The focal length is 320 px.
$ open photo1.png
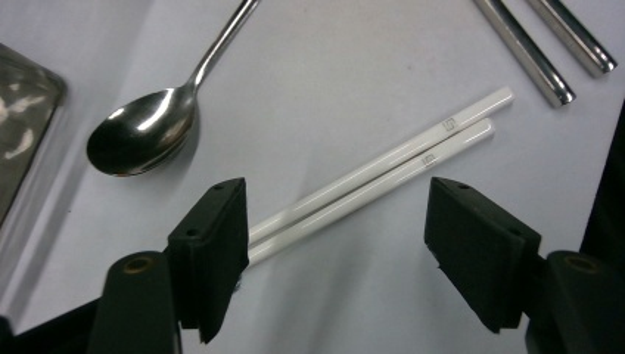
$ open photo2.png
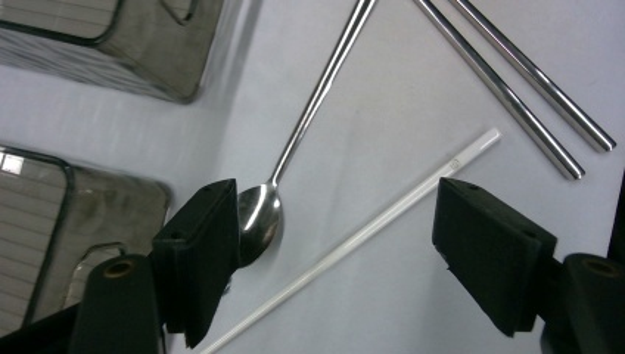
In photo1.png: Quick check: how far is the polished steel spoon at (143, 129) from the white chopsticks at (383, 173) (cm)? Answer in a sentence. The estimated distance from the white chopsticks at (383, 173) to the polished steel spoon at (143, 129) is 10.4 cm.
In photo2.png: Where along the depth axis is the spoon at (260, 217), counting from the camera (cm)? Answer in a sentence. Looking through the camera, the spoon at (260, 217) is about 17.7 cm away.
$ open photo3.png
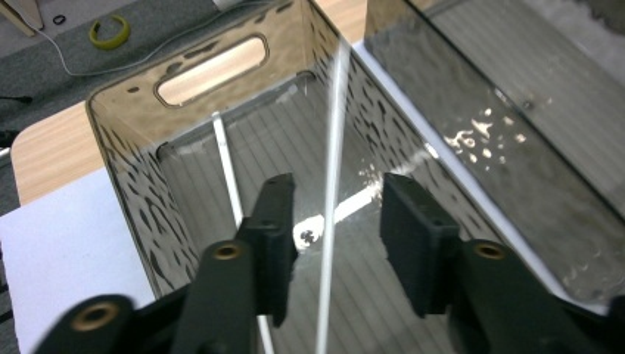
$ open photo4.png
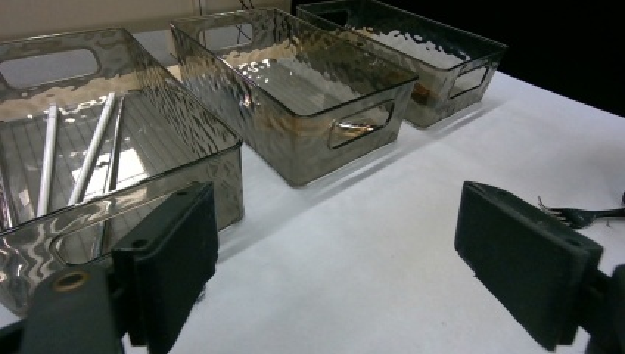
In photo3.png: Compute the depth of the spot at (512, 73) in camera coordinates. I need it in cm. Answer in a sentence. The camera is separated from the spot at (512, 73) by 26.4 cm.
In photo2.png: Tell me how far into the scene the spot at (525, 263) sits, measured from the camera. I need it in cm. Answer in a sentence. The camera's distance to the spot at (525, 263) comes out to 6.6 cm.
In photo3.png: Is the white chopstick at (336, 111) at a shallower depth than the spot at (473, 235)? No
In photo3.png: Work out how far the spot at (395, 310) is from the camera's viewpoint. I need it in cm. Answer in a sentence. As far as I can tell, the spot at (395, 310) is 20.5 cm from the camera.
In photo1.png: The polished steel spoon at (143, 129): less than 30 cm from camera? Yes
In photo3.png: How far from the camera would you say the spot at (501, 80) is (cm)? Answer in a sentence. Seen from the camera, the spot at (501, 80) lies at a depth of 26.2 cm.
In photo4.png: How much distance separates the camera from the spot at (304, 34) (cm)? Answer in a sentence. Looking through the camera, the spot at (304, 34) is about 42.9 cm away.
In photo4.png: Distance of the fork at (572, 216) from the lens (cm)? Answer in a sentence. The fork at (572, 216) is at a depth of 29.1 cm.
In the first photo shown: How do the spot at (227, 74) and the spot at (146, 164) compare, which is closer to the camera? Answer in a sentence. Depth-wise, of the spot at (227, 74) and the spot at (146, 164), the nearer is the spot at (146, 164).
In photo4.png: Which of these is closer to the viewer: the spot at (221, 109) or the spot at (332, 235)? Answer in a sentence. For the spot at (221, 109) versus the spot at (332, 235), closer to the camera is the spot at (332, 235).
